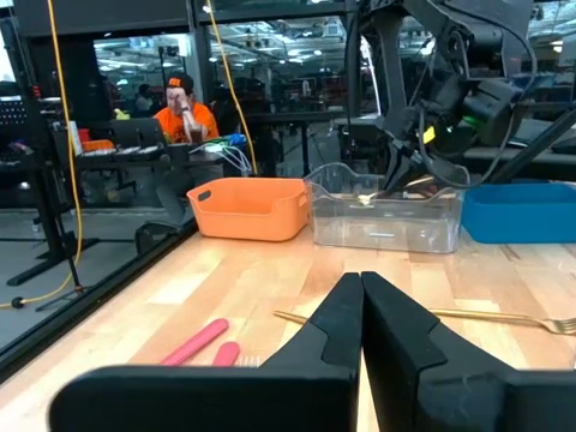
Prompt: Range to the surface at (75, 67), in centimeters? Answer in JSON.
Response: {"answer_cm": 358.3}

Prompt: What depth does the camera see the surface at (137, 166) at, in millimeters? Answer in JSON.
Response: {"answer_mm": 2189}

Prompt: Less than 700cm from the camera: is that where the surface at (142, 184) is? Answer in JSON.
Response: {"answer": true}

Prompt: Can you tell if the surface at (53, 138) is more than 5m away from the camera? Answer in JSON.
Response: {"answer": false}

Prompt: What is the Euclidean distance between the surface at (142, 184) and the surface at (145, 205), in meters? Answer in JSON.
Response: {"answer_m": 0.204}

